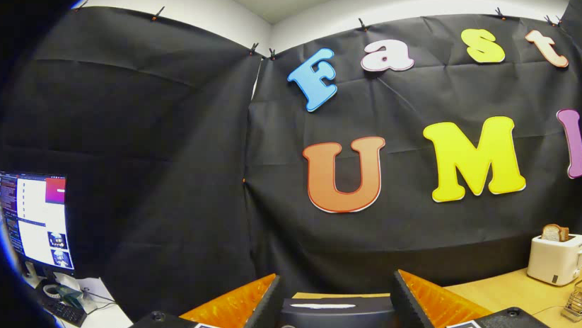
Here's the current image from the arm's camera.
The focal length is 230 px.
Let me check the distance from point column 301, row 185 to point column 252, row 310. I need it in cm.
74.7cm

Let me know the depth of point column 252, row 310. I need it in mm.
93mm

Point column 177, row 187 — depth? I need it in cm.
73.4cm

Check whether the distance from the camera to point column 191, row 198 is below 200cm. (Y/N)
Y

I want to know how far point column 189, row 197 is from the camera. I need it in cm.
75.8cm

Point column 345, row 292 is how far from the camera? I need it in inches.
26.6in

